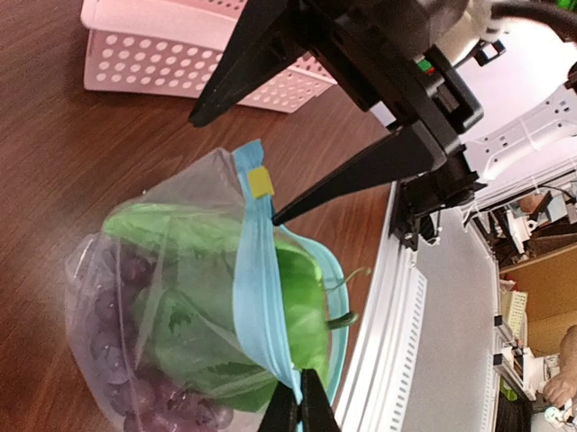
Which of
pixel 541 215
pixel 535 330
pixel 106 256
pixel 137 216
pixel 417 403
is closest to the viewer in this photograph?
pixel 137 216

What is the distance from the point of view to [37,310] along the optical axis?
5.96 inches

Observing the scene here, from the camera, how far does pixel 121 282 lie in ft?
0.566

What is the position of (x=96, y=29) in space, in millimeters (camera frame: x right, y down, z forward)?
(-148, -145, 158)

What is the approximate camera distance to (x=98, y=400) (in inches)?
5.97

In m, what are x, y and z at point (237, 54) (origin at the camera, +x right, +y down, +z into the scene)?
(-0.025, -0.071, 0.112)

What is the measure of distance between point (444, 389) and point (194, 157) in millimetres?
505

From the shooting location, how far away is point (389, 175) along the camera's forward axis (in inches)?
4.56

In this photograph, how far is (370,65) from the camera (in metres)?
0.103

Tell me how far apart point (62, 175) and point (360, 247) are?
1.130ft

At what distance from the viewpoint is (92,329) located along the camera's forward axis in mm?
161

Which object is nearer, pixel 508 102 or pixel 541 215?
pixel 508 102

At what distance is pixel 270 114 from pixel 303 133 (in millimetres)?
55

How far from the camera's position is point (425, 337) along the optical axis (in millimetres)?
422

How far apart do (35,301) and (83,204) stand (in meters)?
0.084

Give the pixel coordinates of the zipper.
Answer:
(252, 279)

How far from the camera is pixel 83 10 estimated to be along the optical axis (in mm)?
153

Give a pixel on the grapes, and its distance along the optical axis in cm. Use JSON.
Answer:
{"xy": [123, 377], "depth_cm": 15.4}

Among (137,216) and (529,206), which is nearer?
(137,216)
